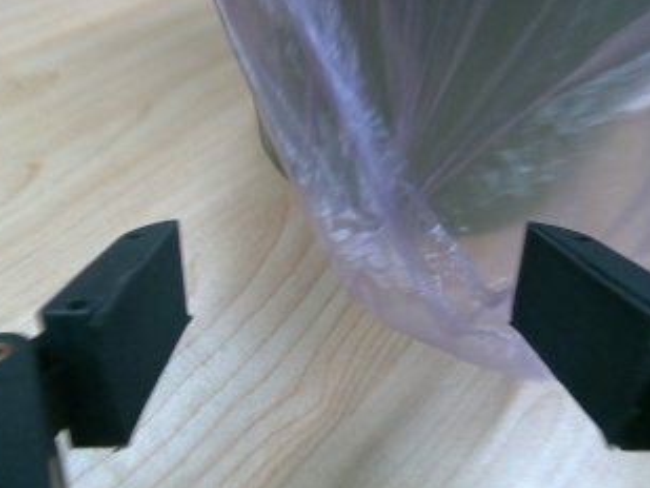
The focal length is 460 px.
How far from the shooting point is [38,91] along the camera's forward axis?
0.24 meters

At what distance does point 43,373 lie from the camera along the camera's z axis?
64mm

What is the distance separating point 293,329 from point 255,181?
0.250ft

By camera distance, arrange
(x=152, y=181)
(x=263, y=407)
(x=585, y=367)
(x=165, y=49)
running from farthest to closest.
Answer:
(x=165, y=49) > (x=152, y=181) > (x=263, y=407) > (x=585, y=367)

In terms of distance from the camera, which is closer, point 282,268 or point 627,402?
point 627,402

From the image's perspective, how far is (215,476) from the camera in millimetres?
134

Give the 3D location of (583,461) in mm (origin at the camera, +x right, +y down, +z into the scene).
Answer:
(81, 68, 144)

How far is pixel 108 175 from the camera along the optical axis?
0.678 feet

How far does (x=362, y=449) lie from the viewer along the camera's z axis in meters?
0.14

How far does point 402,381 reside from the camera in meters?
0.16

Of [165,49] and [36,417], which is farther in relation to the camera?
[165,49]

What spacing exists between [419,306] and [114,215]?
13.1cm

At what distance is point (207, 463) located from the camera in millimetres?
136

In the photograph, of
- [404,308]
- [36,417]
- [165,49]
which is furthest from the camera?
[165,49]

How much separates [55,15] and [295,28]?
0.25 metres

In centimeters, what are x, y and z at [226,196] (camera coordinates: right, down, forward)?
(-4.4, -2.1, 20.2)

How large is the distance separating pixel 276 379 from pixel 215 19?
0.830 ft

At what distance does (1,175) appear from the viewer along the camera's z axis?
20.3cm

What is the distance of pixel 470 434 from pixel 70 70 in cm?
27.3

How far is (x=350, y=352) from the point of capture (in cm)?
16.1

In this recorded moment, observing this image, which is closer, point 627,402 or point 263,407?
point 627,402

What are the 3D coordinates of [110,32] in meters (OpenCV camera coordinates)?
(-0.136, -0.134, 0.285)

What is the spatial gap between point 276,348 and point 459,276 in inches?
2.80
